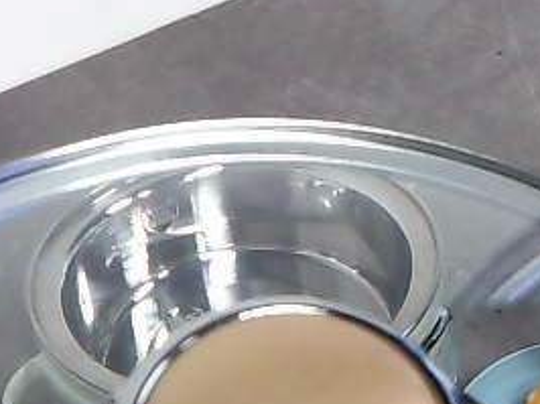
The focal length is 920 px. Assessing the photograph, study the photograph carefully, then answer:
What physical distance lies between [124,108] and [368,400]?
0.813m

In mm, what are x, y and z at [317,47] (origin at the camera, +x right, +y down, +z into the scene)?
(49, -157, 944)

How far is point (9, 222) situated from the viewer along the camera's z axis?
0.192 meters

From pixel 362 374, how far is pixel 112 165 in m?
0.106

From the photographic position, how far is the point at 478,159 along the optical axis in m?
0.205

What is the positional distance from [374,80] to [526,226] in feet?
2.313

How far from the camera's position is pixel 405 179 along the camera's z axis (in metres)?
0.204

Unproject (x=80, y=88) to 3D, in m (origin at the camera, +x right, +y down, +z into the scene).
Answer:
(-0.189, -0.113, 0.931)

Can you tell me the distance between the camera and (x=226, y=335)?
0.112 metres

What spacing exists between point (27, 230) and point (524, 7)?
2.821 feet

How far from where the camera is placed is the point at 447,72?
0.886 m

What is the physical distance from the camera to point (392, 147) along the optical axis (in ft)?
0.674

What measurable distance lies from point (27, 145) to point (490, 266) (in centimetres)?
72.6

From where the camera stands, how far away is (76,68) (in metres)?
0.964

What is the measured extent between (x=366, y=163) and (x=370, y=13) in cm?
81.3

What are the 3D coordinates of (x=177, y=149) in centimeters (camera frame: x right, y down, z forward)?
(-2.0, -1.1, 20.2)

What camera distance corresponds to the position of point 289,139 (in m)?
0.204

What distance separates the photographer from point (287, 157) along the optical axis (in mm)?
203
